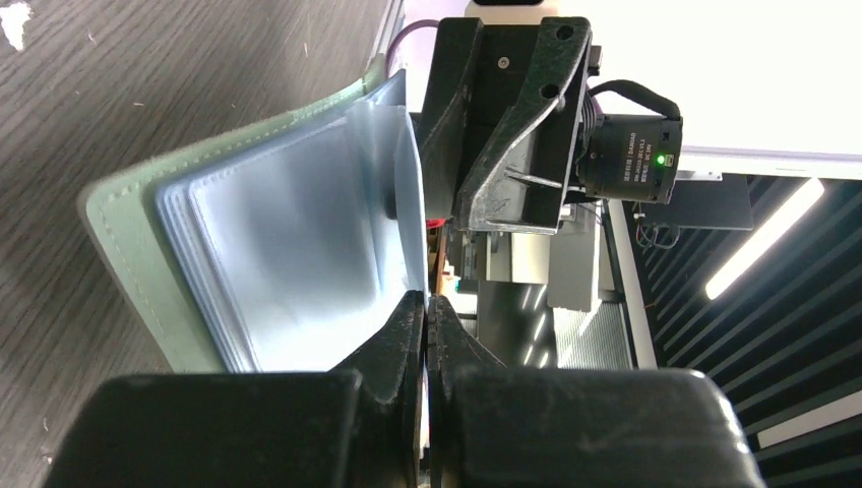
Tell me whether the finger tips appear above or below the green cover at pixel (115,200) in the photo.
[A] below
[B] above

A

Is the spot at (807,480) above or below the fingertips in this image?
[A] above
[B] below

B

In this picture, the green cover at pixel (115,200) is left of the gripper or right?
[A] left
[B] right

A

